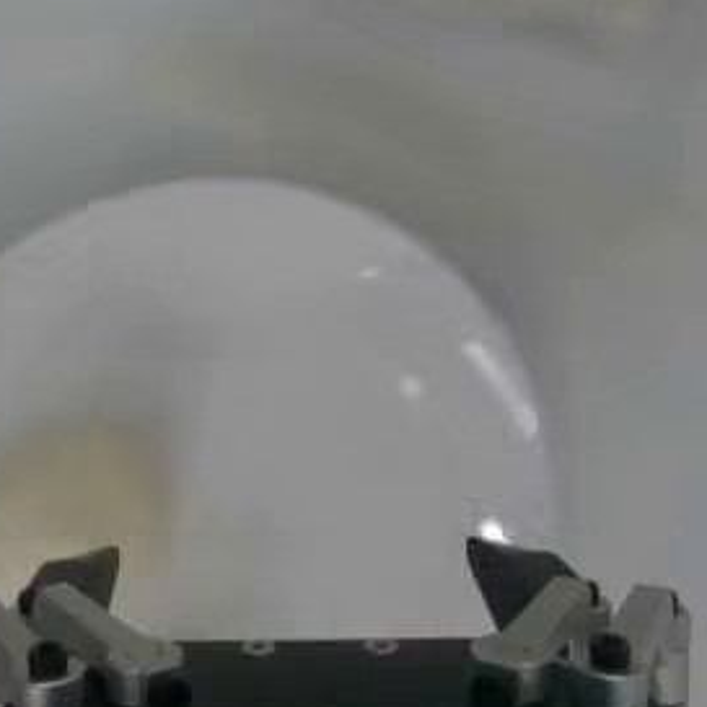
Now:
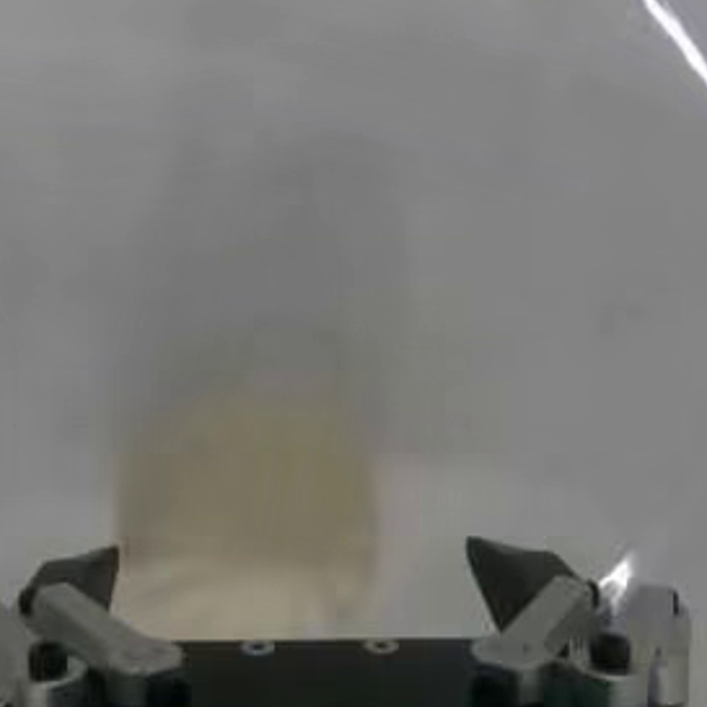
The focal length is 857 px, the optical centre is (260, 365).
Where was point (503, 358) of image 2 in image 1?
[377, 615]
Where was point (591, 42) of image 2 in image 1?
[447, 413]
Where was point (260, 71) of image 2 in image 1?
[227, 426]
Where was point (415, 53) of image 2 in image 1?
[330, 415]
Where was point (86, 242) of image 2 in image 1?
[104, 534]
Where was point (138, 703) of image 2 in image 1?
on the gripper
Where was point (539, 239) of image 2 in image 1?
[406, 536]
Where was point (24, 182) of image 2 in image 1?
[68, 496]
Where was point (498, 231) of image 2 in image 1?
[378, 530]
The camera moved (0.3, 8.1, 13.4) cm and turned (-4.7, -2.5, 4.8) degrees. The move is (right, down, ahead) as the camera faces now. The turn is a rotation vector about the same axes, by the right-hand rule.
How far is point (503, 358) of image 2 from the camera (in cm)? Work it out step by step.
In image 1: (377, 615)
Lens distortion: small
Without the rotation = (377, 615) rotated by (4.7, 2.5, -4.8) degrees = (430, 530)
Disparity in y = 530 − 358 = 172 px
Pixels from centre = 530 − 365 = 165 px
Depth = (focal length × move down − pixels from centre × move ahead) ÷ disparity = (857 × 8.1 − 165 × 13.4) ÷ 172 = (6941.7 − 2211) ÷ 172 = 4730.7 ÷ 172 = 27.5 cm
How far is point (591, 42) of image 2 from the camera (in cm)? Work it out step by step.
In image 1: (447, 413)
Lens distortion: small
Without the rotation = (447, 413) rotated by (4.7, 2.5, -4.8) degrees = (487, 325)
Disparity in y = 325 − 42 = 283 px
Pixels from centre = 325 − 365 = -40 px
Depth = (focal length × move down − pixels from centre × move ahead) ÷ disparity = (857 × 8.1 − (-40) × 13.4) ÷ 283 = (6941.7 − (-536)) ÷ 283 = 7477.7 ÷ 283 = 26.4 cm
